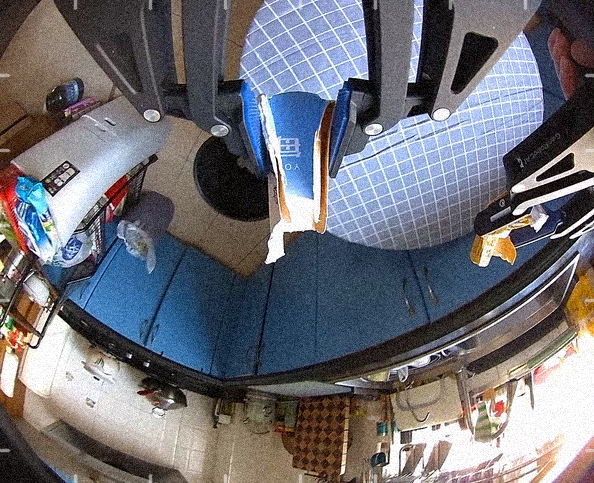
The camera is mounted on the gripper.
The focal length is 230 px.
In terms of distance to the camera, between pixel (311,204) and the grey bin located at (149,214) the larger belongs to the grey bin located at (149,214).
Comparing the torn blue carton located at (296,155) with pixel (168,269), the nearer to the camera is the torn blue carton located at (296,155).
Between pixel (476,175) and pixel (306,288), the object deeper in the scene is pixel (306,288).
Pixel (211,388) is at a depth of 47 inches.
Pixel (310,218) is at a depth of 5 inches.
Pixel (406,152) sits 13 inches from the camera.
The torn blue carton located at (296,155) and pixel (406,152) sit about 12 inches from each other.
